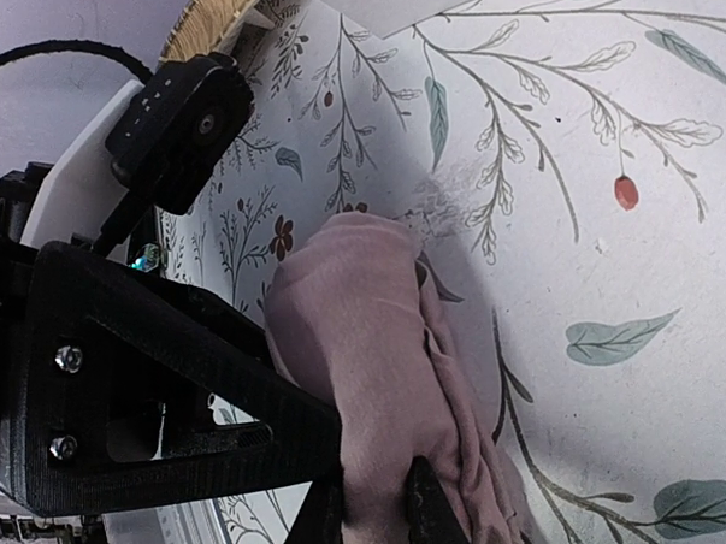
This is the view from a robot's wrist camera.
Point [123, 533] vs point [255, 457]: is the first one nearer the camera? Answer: No
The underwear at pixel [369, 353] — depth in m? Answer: About 0.087m
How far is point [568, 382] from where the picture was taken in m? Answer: About 0.084m
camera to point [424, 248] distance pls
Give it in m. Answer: About 0.121m
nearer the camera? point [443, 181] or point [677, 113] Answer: Point [677, 113]
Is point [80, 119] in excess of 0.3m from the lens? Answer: Yes
